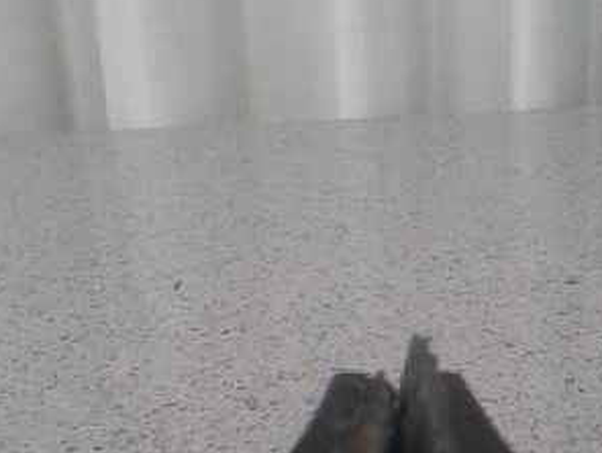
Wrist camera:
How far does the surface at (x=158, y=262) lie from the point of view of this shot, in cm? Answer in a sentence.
The camera is 49.2 cm from the surface at (x=158, y=262).
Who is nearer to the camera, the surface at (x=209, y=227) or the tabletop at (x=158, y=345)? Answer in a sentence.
The tabletop at (x=158, y=345) is closer to the camera.
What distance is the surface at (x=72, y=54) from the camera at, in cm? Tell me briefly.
Somewhere near 76.9 cm.
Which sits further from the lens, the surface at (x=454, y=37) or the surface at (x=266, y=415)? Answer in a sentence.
It's the surface at (x=454, y=37).
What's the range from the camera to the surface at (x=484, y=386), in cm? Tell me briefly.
Around 34.6 cm.
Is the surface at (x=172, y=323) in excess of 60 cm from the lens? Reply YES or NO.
NO
